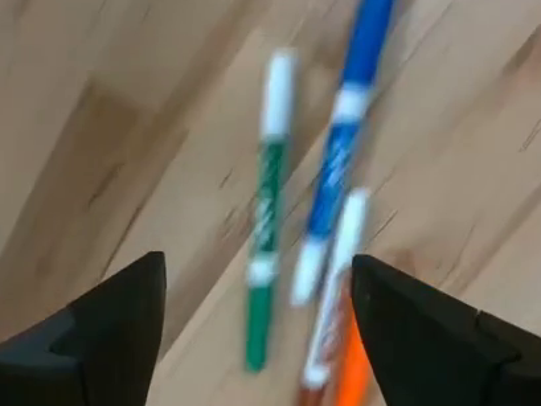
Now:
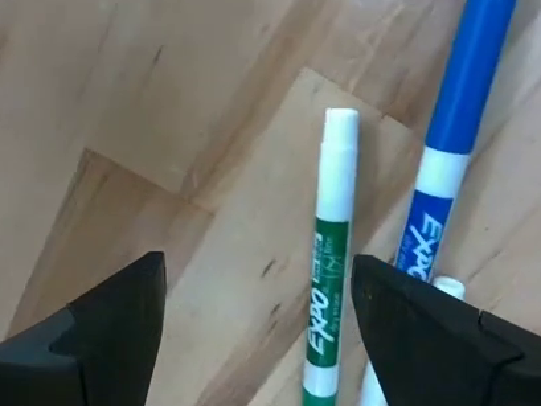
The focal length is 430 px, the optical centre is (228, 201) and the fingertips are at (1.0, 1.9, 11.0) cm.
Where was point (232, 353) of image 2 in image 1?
[192, 257]
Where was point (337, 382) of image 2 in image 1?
[275, 276]
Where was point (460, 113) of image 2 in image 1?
[363, 63]
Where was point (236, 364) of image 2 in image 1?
[196, 265]
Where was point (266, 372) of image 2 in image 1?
[219, 272]
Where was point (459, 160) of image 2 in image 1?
[363, 97]
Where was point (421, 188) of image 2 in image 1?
[338, 120]
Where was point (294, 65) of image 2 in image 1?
[248, 25]
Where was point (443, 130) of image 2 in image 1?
[352, 78]
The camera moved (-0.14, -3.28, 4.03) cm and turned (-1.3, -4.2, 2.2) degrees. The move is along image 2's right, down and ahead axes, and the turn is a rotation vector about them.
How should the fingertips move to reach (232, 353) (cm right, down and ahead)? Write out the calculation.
In image 1: (192, 257)
Lens distortion: small
Corrected for the turn = (192, 257) rotated by (1.3, 4.2, -2.2) degrees = (226, 248)
Disparity in y = 248 - 353 = -105 px
Pixels from centre = 248 - 201 = 47 px
Depth = (focal length × move down - pixels from centre × move ahead) / disparity = (430 × (-3.28) - 47 × 4.03) / (-105) = (-1410.4 - 189.41) / (-105) = -1599.81 / (-105) = 15.2 cm
Right of the camera = (x - centre x) × depth / focal length = (232 - 228) × 15.2 / 430 = 0.1 cm
Down from the camera = (y - centre y) × depth / focal length = (353 - 201) × 15.2 / 430 = 5.4 cm
From the fingertips = (right, down, depth) - fingertips = (0.1, 5.4, 15.2) - (1.0, 1.9, 11.0) = (-0.9, 3.5, 4.2) cm
Would the fingertips close on that exact spot? no
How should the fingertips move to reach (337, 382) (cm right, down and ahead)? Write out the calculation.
In image 1: (275, 276)
Lens distortion: small
Corrected for the turn = (275, 276) rotated by (1.3, 4.2, -2.2) degrees = (310, 264)
Disparity in y = 264 - 382 = -118 px
Pixels from centre = 264 - 201 = 63 px
Depth = (focal length × move down - pixels from centre × move ahead) / disparity = (430 × (-3.28) - 63 × 4.03) / (-118) = (-1410.4 - 253.89) / (-118) = -1664.29 / (-118) = 14.1 cm
Right of the camera = (x - centre x) × depth / focal length = (337 - 228) × 14.1 / 430 = 3.6 cm
Down from the camera = (y - centre y) × depth / focal length = (382 - 201) × 14.1 / 430 = 5.9 cm
From the fingertips = (right, down, depth) - fingertips = (3.6, 5.9, 14.1) - (1.0, 1.9, 11.0) = (2.6, 4.0, 3.1) cm
Would the fingertips close on that exact spot? no
